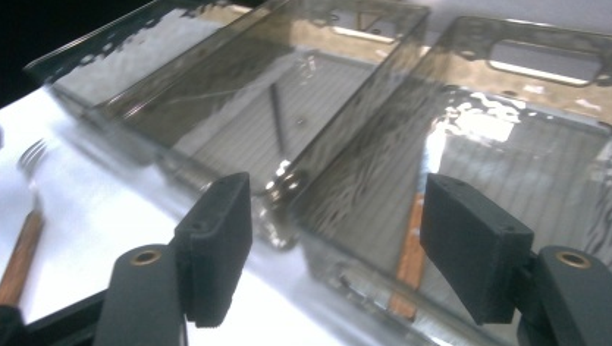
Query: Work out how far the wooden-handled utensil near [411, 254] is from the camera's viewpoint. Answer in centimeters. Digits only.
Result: 21.4
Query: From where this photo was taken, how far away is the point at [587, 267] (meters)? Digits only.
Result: 0.061
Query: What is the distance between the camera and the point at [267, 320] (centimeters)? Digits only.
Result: 21.3
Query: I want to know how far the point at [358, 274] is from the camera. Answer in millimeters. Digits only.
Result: 165
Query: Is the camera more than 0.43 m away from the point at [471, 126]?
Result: no
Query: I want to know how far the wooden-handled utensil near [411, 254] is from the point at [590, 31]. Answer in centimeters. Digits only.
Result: 23.0
